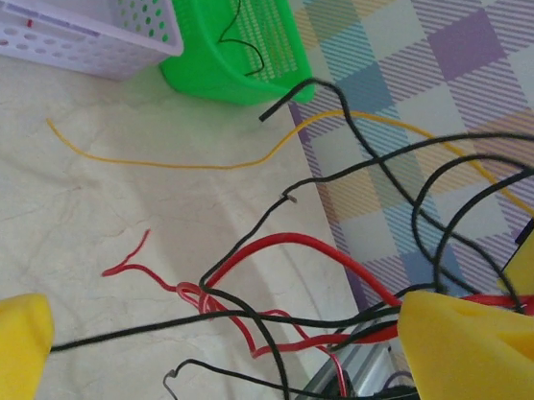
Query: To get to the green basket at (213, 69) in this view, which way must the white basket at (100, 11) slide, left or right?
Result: right
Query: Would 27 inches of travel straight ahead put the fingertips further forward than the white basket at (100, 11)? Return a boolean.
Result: true
